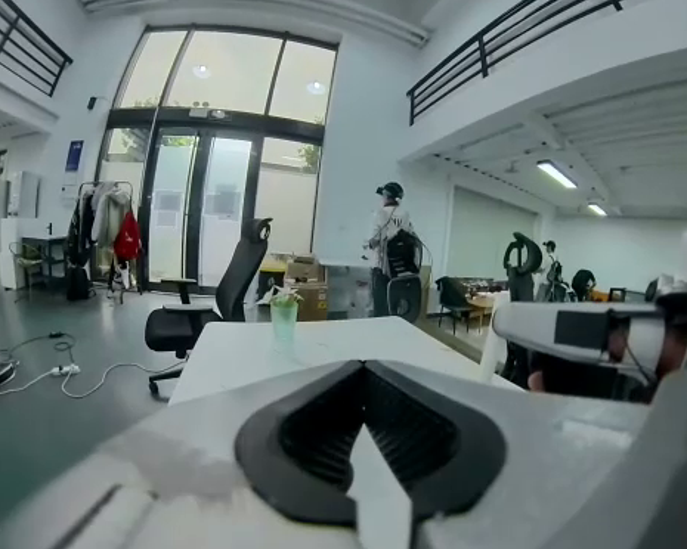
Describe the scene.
A bright, high-ceilinged indoor space with white walls has tall windows and glass doors at the back. A white table with a pale green container holding a plant stands in the middle, beside a black office chair. Clothes hang on a rack to the left, and people in caps stand further back on the right.

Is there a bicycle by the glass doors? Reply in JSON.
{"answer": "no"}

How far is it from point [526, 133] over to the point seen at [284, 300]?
roughly 3.07m

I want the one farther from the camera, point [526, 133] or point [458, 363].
Looks like point [526, 133].

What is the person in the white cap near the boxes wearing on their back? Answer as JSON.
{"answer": "a black backpack-like pack", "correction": "the cap is black, not white"}

